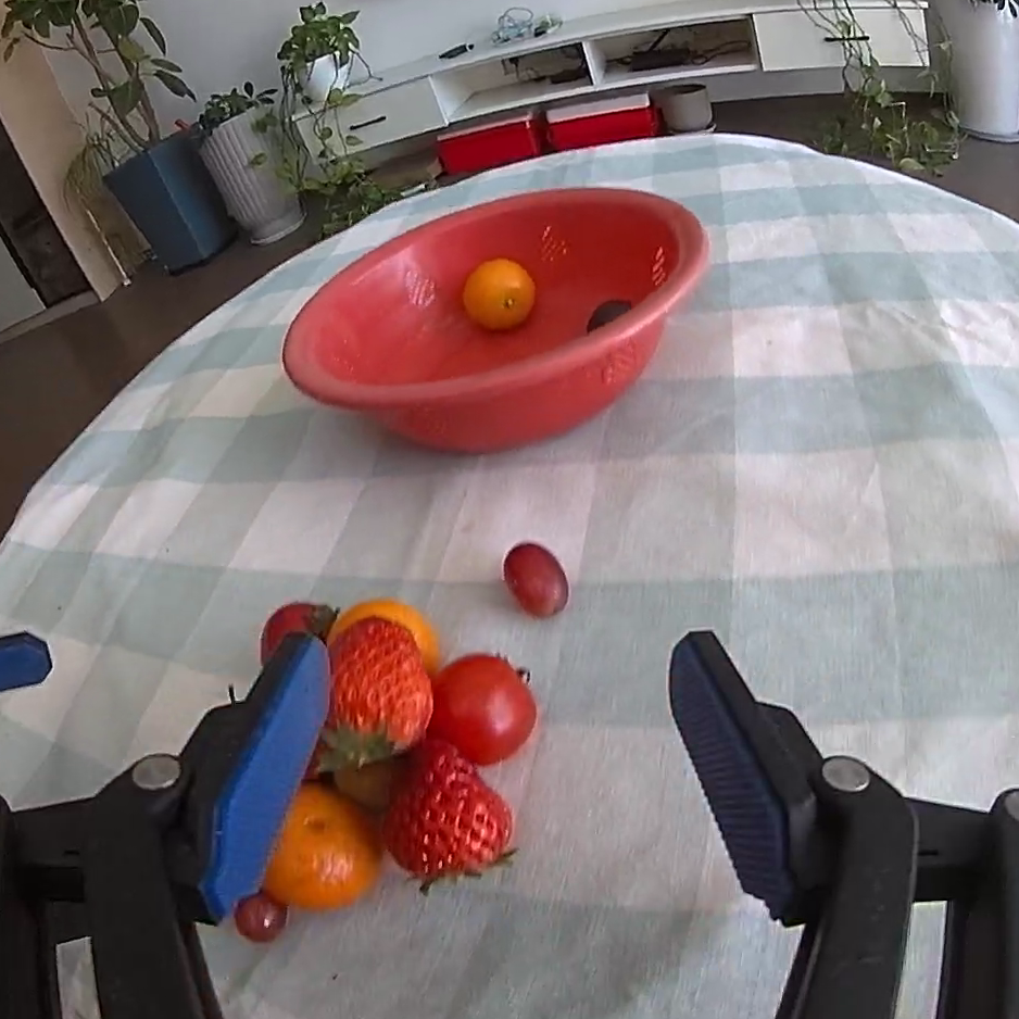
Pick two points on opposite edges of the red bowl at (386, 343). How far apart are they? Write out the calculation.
Real span ≈ 16.9 cm
Opposite edges: (297, 386), (707, 263)
Apparent span = √((707 - 297)² + (386 - 263)²) = 428 px
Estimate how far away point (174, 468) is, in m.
0.36
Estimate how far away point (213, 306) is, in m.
2.04
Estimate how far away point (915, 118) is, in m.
1.41
